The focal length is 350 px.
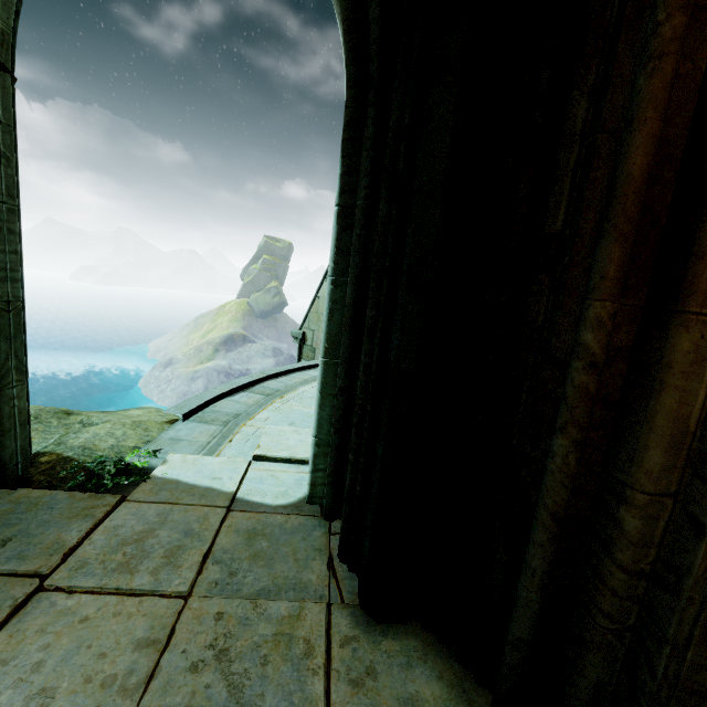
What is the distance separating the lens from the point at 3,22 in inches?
95.0

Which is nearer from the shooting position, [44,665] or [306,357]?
[44,665]

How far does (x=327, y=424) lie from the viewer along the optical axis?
9.39ft

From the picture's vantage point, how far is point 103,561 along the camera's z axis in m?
2.14

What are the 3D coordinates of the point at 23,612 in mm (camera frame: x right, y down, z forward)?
(-1686, 1325, 1808)

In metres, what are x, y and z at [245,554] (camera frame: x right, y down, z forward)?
(-0.72, 1.34, 2.36)

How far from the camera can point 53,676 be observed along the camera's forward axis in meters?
1.55

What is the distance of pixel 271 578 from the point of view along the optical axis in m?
2.19

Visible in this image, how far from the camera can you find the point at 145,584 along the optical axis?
6.63 feet

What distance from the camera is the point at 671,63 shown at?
1.08 meters

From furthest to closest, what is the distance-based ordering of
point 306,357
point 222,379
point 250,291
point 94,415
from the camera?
point 250,291 → point 222,379 → point 306,357 → point 94,415

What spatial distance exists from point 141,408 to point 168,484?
250 centimetres

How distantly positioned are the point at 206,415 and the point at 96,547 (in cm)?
239

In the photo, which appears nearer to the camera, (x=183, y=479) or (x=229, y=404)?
(x=183, y=479)

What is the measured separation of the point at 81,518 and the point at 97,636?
38.8 inches

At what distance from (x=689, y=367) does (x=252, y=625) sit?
2.24 m

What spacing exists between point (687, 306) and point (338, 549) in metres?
2.30

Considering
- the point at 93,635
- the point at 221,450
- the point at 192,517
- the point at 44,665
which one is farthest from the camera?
the point at 221,450

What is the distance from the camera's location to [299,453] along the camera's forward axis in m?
3.71

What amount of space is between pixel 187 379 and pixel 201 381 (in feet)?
6.90

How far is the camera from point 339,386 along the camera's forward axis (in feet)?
8.52

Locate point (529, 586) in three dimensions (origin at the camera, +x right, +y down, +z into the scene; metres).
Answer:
(0.71, 0.94, 1.43)

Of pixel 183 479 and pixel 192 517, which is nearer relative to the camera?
pixel 192 517
